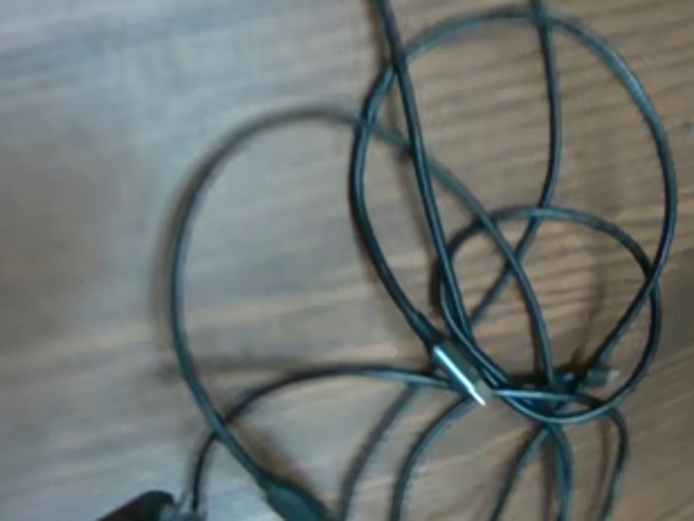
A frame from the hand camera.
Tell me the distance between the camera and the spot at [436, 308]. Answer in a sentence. I'd say 30.0 cm.
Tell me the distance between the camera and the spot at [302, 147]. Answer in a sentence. I'd say 27.6 cm.
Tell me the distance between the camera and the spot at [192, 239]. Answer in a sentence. I'd say 26.7 cm.
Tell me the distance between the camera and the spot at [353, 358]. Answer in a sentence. I'd say 29.1 cm.
